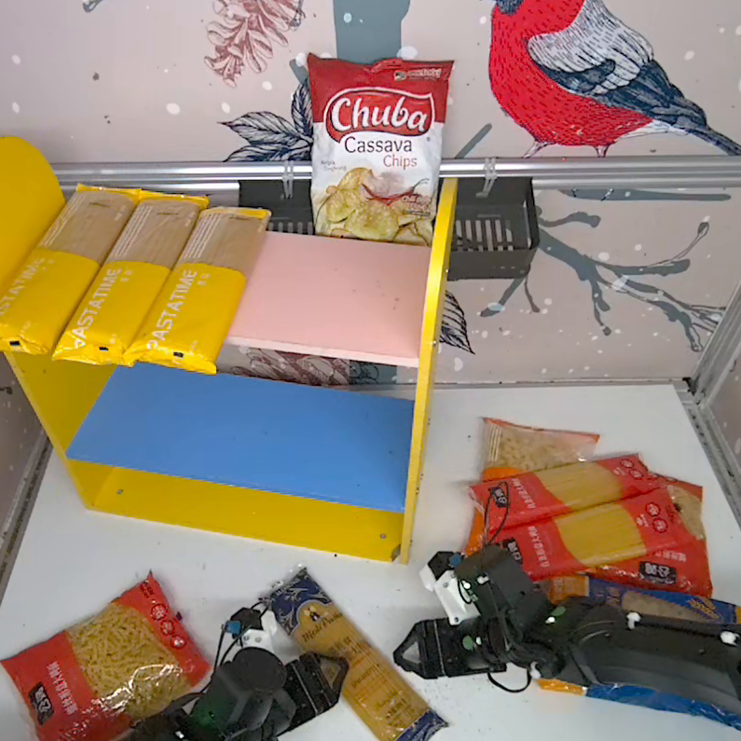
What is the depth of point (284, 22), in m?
0.836
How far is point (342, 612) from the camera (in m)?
0.951
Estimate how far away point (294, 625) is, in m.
0.912
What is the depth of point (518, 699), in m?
0.877
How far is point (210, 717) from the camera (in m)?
0.660
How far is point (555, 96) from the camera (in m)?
0.903
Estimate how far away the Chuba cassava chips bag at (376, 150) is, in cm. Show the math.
Physical size ≈ 17.0 cm
Edges: (310, 148), (442, 153)
Size in the image = √((442 − 310)² + (153 − 148)²) = 132 px
Focal length ≈ 680 px
Depth = focal length × physical size ÷ size in the image = 680 × 17.0 ÷ 132 = 87.6 cm
